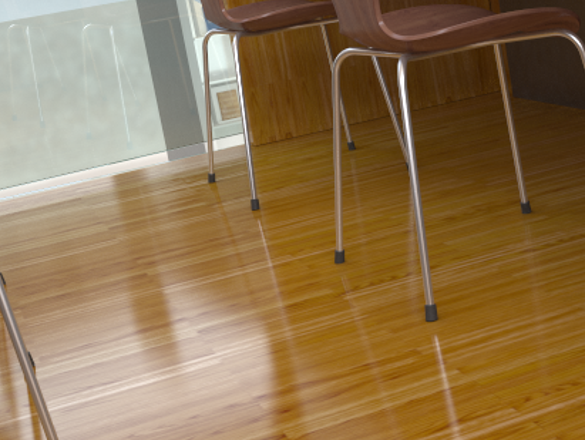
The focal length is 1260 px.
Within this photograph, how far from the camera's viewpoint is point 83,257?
2569 millimetres

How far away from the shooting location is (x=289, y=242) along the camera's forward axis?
93.3 inches

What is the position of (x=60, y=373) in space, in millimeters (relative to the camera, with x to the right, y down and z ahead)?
(-328, 218, 1878)

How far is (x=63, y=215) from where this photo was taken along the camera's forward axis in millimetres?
3017

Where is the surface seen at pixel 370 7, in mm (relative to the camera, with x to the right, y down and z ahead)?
(112, -306, 1811)

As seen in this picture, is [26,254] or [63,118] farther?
[63,118]

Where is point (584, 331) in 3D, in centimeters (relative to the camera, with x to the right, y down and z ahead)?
(38, 15, 162)

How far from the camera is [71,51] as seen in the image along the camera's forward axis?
332 centimetres

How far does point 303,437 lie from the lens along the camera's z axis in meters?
1.47

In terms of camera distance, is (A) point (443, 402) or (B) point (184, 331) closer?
(A) point (443, 402)

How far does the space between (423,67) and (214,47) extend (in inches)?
23.4

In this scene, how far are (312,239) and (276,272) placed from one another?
0.19 m

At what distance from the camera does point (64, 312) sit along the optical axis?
2.19 meters

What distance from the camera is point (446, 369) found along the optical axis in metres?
1.59

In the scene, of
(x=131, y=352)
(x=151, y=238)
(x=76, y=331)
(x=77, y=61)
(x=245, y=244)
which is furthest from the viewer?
(x=77, y=61)

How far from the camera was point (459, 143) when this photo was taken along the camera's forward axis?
118 inches

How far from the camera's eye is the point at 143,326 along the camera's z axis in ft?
6.64

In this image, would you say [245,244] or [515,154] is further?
[245,244]

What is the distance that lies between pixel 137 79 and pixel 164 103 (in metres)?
0.10

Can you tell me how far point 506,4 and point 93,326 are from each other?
1785 mm

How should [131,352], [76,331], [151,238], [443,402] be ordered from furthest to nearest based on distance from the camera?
1. [151,238]
2. [76,331]
3. [131,352]
4. [443,402]

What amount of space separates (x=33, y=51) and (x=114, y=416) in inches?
71.2

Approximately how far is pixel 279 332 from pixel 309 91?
171 cm
